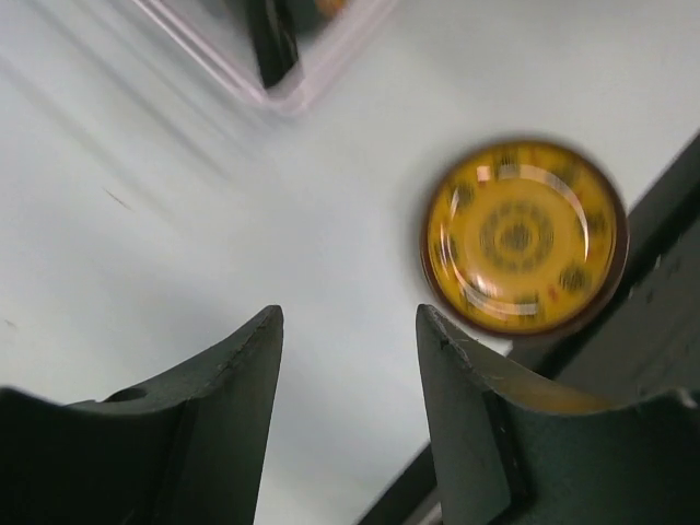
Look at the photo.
The photo places the spot at <357, 502> at a depth of fourteen inches.
The z-distance from the camera to the spot at <582, 170> is thirteen inches.
Along the camera's viewing axis, the spot at <545, 380> is three inches out.
Measured from the camera, the spot at <485, 174> is thirteen inches away.
The spot at <490, 65> has a depth from the camera of thirteen inches.
In camera coordinates, the spot at <417, 289> has a depth of thirteen inches.
The distance from the spot at <485, 174> to the spot at <582, 170> is three inches.
